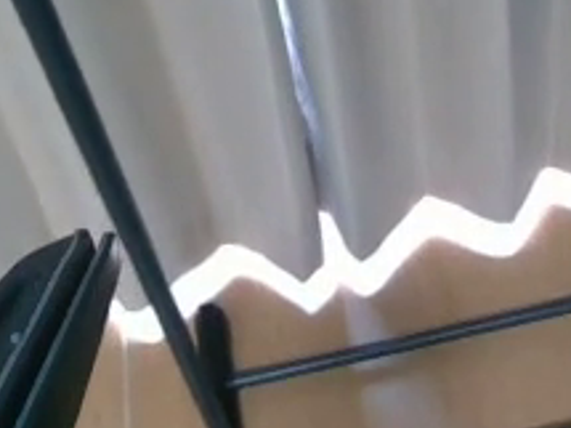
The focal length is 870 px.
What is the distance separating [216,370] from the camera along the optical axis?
103.3 centimetres

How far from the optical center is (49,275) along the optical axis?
143 mm

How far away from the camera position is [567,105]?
3.291 feet

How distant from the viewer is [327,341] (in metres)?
1.052

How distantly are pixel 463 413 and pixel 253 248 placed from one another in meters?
0.337

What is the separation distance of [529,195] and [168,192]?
443mm

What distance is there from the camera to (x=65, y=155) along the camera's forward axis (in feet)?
3.066

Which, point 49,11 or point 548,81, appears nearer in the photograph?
point 49,11

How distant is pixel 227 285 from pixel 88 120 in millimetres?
552

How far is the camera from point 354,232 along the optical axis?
42.07 inches

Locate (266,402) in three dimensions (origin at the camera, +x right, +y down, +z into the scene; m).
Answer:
(-0.022, 0.219, 1.003)

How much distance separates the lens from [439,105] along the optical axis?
3.215 feet

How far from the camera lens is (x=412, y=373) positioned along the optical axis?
993 mm

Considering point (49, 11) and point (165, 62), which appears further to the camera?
point (165, 62)

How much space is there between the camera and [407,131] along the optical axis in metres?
1.011

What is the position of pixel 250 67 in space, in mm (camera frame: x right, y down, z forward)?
(-33, -141, 878)

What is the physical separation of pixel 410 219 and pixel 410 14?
0.307 metres

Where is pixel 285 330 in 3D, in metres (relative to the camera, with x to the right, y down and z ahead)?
(0.000, 0.145, 1.072)

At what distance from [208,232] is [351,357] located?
243mm
